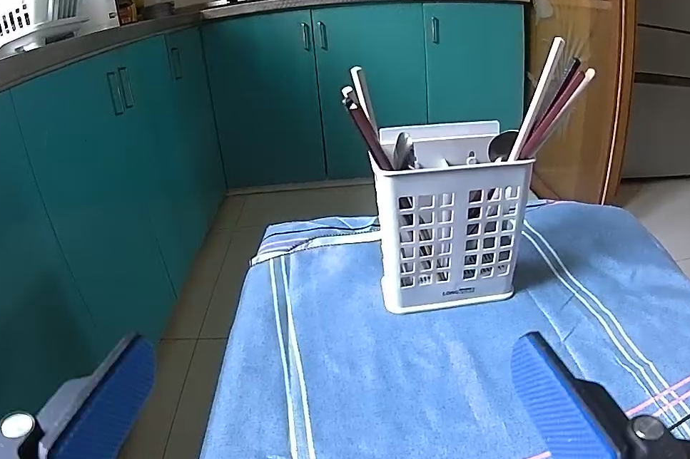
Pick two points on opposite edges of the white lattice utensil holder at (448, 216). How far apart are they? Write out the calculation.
Actual size ~ 18.3 cm
Edges: (449, 124), (463, 304)
Apparent size = sqrt((463 - 449)**2 + (304 - 124)**2) = 181 px
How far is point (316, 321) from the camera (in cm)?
43.5
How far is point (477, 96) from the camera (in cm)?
167.6
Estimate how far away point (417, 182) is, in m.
0.364
